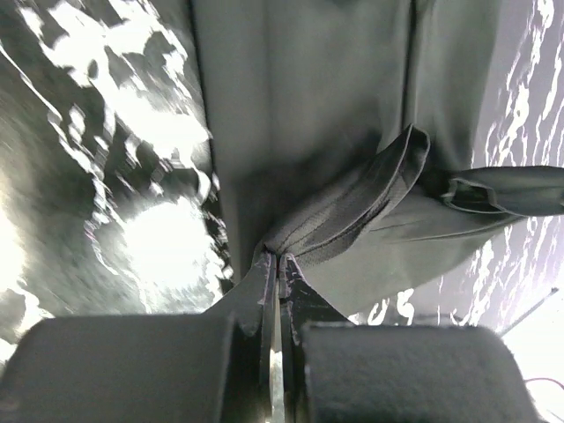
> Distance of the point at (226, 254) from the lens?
It's roughly 20.1 cm from the lens.
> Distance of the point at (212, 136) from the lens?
It's roughly 17.1 cm from the lens.
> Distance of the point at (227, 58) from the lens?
It's roughly 16.1 cm from the lens.
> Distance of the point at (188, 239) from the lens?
It's roughly 18.5 cm from the lens.
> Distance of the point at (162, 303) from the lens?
It's roughly 19.1 cm from the lens.
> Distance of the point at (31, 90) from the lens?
It's roughly 12.8 cm from the lens.
